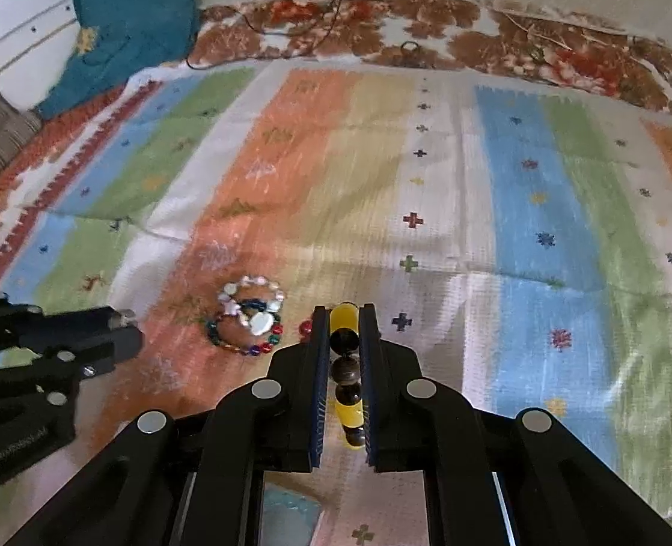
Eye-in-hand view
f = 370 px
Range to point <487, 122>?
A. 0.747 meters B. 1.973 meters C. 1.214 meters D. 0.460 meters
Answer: D. 0.460 meters
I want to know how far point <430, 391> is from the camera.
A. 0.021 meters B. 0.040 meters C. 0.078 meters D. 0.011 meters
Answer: C. 0.078 meters
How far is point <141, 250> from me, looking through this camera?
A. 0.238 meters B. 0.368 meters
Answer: B. 0.368 meters
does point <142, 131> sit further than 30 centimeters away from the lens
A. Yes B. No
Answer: A. Yes
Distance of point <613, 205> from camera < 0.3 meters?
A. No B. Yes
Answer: A. No
